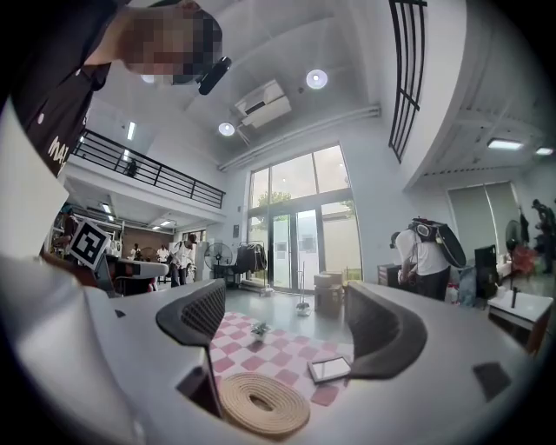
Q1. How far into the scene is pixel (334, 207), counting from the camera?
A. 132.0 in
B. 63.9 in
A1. A

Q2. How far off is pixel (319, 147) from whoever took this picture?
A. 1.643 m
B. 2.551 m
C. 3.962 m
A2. C

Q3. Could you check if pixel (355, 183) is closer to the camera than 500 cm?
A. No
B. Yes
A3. B

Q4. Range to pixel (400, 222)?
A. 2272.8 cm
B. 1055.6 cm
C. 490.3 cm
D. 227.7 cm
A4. D

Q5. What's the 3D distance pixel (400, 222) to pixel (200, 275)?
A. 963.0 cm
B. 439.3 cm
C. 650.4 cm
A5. C

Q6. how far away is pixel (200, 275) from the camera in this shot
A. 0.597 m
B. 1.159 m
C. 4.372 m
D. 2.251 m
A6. C

